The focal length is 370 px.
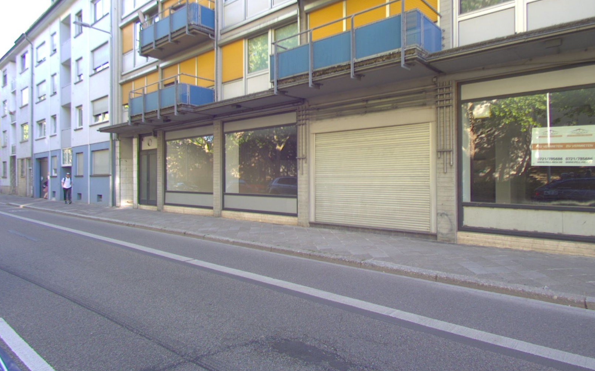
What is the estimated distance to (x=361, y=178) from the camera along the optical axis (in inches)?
372

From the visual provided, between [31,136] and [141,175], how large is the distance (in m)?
18.5

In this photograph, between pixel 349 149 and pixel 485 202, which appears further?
pixel 349 149

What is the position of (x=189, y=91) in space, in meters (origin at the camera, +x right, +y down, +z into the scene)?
(-3.65, -3.09, 12.32)

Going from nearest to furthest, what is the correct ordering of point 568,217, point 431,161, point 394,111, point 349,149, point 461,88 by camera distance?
point 568,217 → point 461,88 → point 431,161 → point 394,111 → point 349,149

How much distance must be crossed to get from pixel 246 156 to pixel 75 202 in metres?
11.4

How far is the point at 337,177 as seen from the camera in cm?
995

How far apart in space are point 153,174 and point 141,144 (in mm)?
1888

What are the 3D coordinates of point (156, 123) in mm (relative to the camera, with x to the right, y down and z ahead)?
(-5636, -2401, 14623)

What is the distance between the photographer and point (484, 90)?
752 centimetres

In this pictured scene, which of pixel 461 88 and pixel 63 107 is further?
pixel 63 107

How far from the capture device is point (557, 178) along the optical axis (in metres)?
18.3

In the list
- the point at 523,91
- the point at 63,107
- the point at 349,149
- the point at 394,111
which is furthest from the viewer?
the point at 63,107

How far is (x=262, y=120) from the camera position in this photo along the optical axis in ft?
38.5

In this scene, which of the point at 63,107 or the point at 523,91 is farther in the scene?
the point at 63,107

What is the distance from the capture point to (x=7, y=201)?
28913 mm

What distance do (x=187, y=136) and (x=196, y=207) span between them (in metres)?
2.78

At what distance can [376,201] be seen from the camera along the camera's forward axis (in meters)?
9.17

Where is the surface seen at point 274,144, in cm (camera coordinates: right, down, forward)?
(-129, -225, 2076)

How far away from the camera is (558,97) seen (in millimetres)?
7353

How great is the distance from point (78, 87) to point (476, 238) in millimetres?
23053

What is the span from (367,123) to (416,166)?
1.64m

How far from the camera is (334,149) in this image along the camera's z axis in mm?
9953
